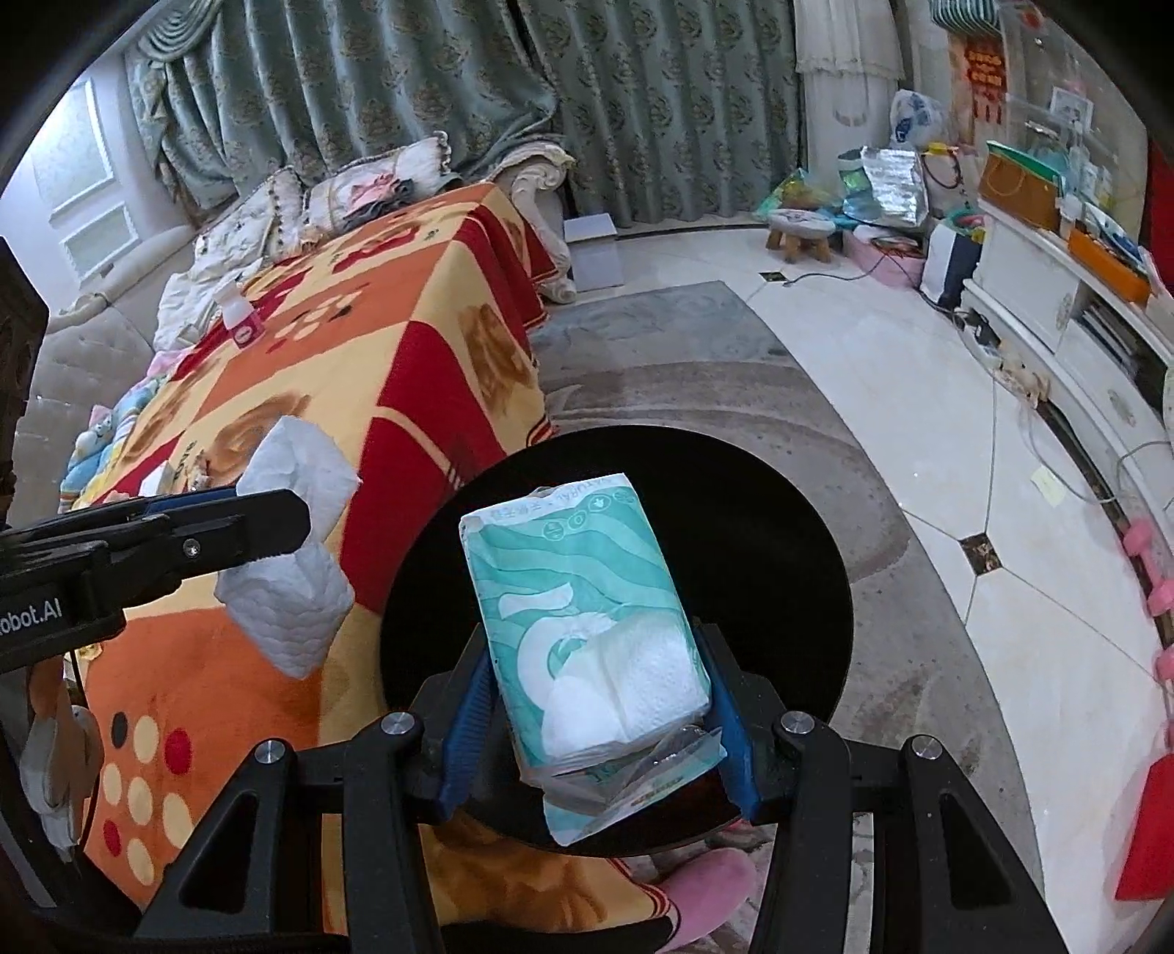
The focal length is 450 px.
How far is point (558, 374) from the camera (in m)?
1.09
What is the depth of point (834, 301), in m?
1.16
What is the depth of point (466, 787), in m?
0.08
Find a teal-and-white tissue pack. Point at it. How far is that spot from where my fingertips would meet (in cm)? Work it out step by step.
Where the fingertips would meet: at (594, 647), depth: about 12.9 cm
Teal-and-white tissue pack: at (593, 650), depth: about 9.8 cm
Forward = object depth - fingertip depth = 9.8 - 12.9 = -3.1 cm
Right of the fingertips: about -0.1 cm
Down from the fingertips: about -0.8 cm
Total distance = sqrt(forward^2 + right^2 + down^2) = sqrt((-3.1)^2 + (-0.1)^2 + (-0.8)^2) = 3.2 cm
